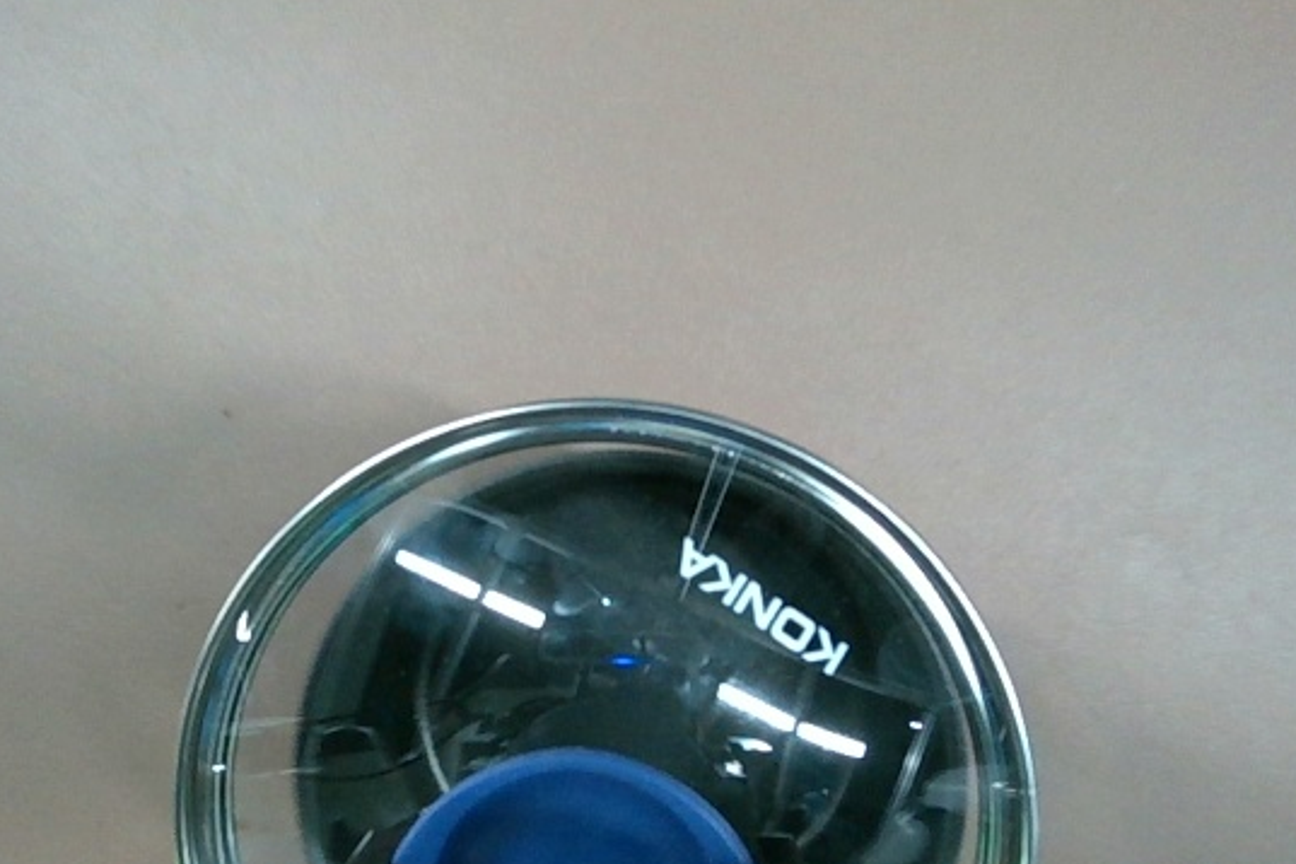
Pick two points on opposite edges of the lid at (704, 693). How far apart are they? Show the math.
True span ≈ 16.6 cm
Opposite edges: (200, 661), (1019, 714)
Apparent span = √((1019 - 200)² + (714 - 661)²) = 821 px
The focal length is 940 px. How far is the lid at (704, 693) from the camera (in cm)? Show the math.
Distance = focal length × true span / apparent span = 940 × 16.6 / 821 = 19.0 cm
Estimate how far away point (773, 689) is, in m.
0.190
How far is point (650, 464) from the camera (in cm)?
19.1
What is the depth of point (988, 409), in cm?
30.6
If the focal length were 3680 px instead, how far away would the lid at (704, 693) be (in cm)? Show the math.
Distance = focal length × true span / apparent span = 3680 × 16.6 / 821 = 74.4 cm
